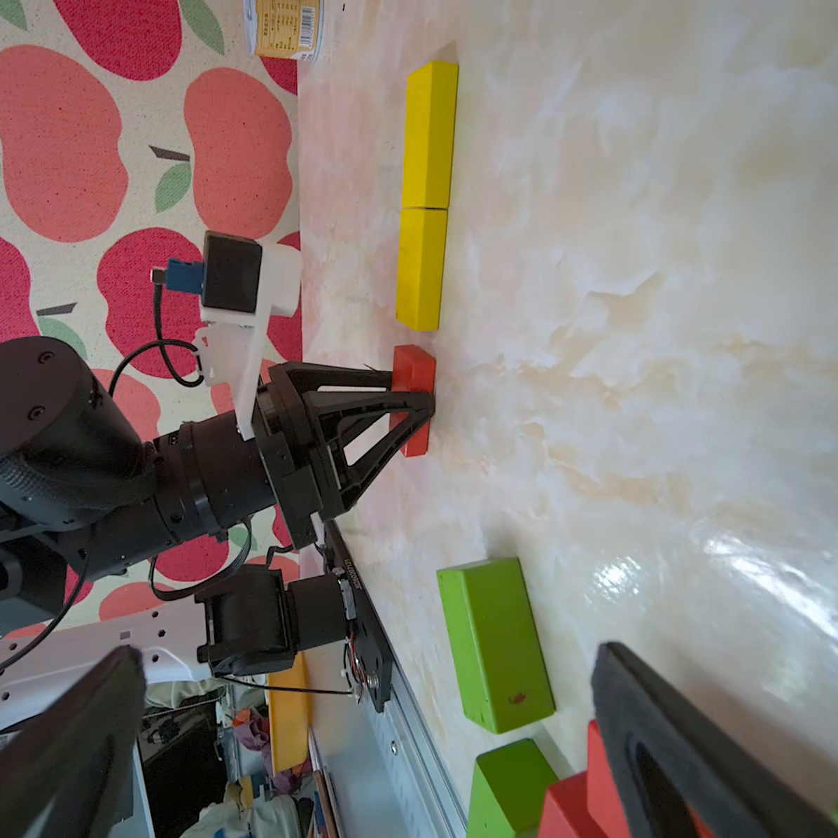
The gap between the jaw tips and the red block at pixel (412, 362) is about 194 mm.
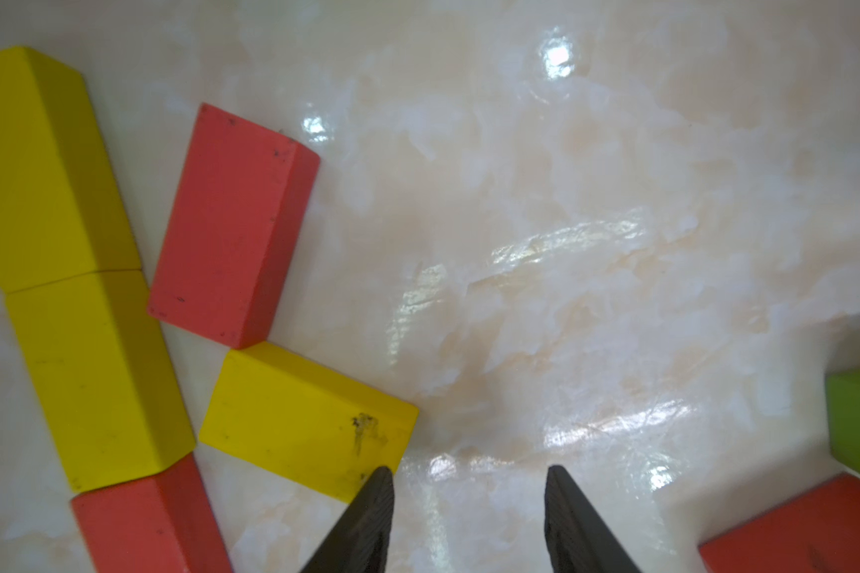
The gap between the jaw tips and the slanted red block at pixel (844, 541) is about 117 mm.
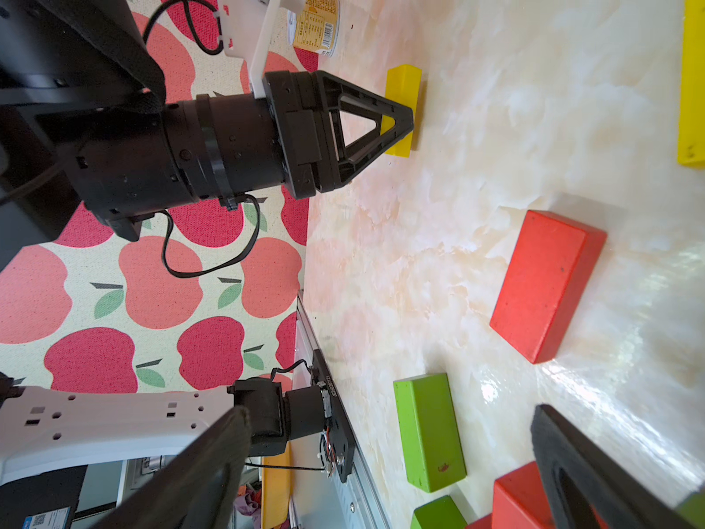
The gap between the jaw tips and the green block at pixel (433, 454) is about 116 mm.
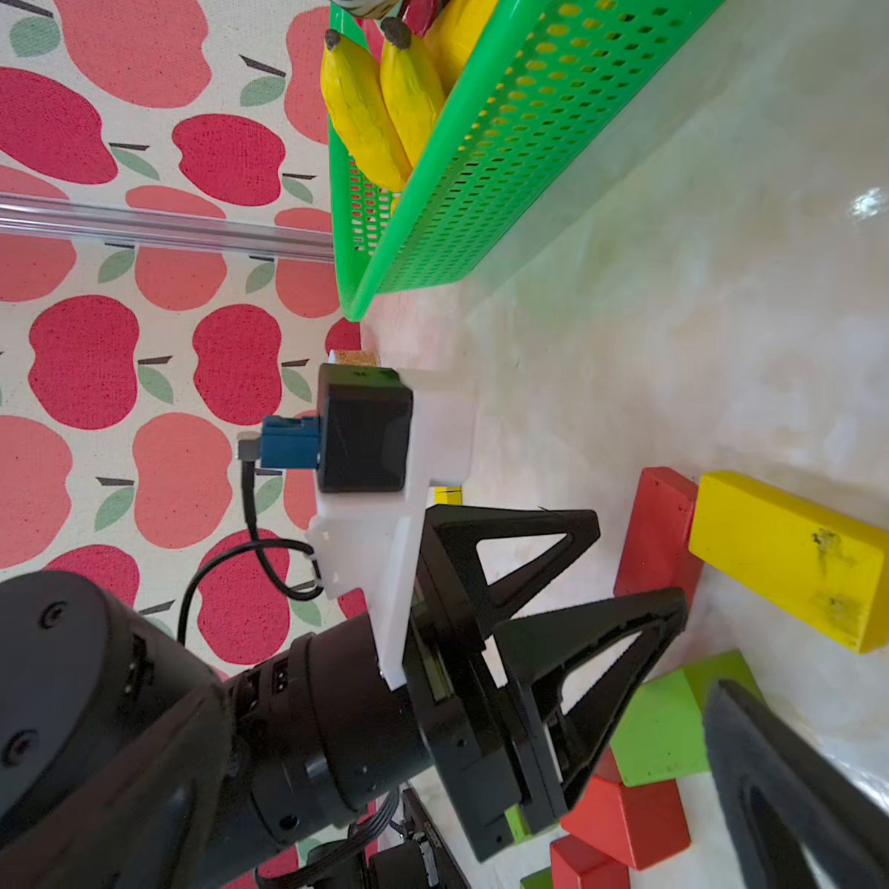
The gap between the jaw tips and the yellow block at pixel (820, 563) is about 119 mm.
